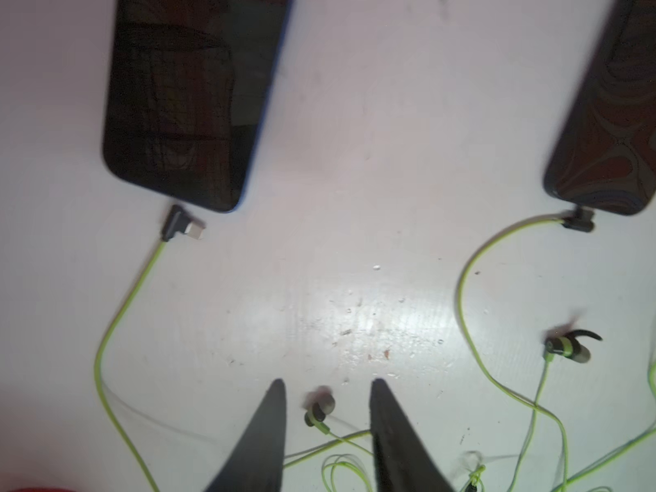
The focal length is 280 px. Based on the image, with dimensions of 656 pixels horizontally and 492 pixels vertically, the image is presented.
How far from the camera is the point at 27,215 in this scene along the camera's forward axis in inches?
5.72

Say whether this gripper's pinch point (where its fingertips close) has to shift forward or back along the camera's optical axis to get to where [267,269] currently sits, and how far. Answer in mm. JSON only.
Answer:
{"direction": "forward", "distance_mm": 72}

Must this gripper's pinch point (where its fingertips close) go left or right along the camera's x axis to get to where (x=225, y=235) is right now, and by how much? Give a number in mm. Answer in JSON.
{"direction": "left", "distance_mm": 59}

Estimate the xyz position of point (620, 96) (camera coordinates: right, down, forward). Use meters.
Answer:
(0.161, -0.077, 0.151)

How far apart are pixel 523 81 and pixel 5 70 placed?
0.847 ft

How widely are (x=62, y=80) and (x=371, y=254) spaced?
178mm

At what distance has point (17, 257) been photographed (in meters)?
0.15

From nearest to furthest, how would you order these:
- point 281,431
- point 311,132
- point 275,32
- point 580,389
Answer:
point 281,431, point 275,32, point 311,132, point 580,389

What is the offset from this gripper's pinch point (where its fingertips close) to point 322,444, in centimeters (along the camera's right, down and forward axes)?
(-0.4, 9.6, 12.1)

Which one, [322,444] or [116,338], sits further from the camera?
[322,444]

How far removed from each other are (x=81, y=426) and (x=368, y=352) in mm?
204

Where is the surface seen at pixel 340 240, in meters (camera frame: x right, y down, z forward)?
(0.008, -0.003, 0.167)

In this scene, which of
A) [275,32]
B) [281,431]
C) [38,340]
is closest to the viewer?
[281,431]

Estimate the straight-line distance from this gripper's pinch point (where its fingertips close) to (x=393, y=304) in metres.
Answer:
0.10

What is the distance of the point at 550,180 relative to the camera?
6.51 inches

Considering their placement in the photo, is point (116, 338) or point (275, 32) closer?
point (275, 32)

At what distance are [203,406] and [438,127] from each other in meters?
0.23

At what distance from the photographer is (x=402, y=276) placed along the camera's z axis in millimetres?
179

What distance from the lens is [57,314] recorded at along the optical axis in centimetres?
16.4

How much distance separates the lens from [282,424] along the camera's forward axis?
0.09m

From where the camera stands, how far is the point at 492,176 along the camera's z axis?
0.17 metres

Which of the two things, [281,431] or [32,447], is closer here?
[281,431]

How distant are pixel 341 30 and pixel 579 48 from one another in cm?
13.0

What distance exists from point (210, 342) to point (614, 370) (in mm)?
312

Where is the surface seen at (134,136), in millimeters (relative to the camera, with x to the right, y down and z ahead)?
(-94, -50, 132)

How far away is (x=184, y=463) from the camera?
0.685 ft

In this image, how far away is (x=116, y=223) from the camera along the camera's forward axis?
5.95 inches
